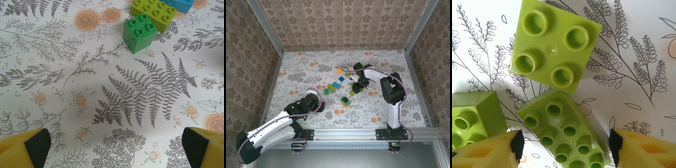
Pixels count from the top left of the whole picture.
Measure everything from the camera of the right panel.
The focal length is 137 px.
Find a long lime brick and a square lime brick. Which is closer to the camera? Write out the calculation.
Long lime brick: at (564, 134), depth ≈ 8.0 cm
Square lime brick: at (555, 45), depth ≈ 5.5 cm
Compare the depths: 5.5 < 8.0
Closer: square lime brick
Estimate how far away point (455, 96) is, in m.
0.086
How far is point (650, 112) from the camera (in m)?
0.084
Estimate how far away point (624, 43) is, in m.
0.070
